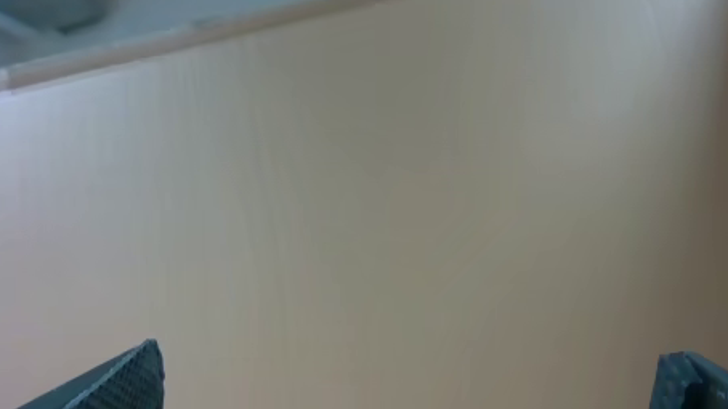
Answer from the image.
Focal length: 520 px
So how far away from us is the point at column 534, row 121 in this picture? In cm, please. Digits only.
64.7
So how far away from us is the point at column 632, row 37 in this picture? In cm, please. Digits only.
63.6
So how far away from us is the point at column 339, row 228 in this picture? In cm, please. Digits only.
67.7
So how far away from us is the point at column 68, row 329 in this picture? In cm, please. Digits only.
73.0
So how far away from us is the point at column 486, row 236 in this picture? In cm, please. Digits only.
64.1
